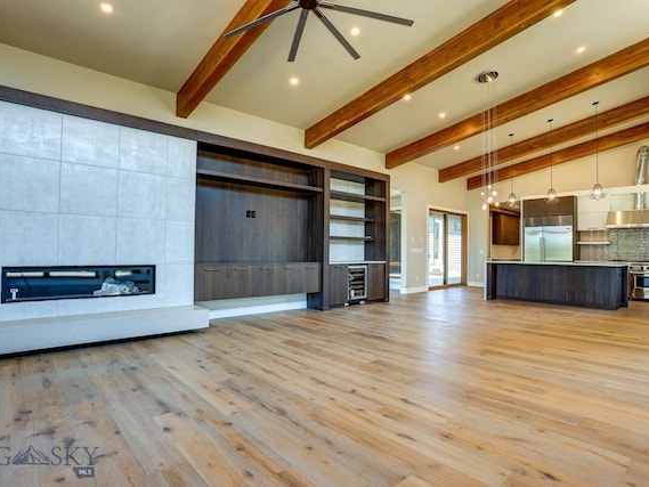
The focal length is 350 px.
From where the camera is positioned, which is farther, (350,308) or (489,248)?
(489,248)

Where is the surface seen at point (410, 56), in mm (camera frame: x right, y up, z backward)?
(1168, 2553, -4767)

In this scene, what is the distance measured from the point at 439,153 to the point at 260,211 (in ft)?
16.8

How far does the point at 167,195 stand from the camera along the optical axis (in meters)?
4.72

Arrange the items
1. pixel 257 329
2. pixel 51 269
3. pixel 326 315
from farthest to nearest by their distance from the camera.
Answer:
pixel 326 315 > pixel 257 329 > pixel 51 269

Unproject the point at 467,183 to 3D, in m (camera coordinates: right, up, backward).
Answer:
(4.62, 1.96, -11.32)

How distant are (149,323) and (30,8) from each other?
135 inches

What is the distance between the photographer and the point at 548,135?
8.23 meters

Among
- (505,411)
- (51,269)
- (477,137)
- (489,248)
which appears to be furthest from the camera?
(489,248)

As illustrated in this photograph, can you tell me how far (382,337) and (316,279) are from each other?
7.29 ft

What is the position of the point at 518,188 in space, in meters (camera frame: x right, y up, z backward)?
(5.87, 1.66, -10.56)

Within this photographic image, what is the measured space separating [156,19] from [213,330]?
12.2 feet

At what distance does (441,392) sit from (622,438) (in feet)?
3.42

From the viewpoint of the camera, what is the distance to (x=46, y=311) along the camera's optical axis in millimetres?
3920

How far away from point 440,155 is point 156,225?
7064 millimetres

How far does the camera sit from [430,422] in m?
2.19

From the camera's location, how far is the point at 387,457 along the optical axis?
1.81 meters

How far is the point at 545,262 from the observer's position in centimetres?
725

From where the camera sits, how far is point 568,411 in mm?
2349

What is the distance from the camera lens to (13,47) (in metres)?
3.83

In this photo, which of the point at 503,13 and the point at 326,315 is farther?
the point at 326,315

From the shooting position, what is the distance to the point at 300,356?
357 cm

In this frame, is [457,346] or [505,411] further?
[457,346]
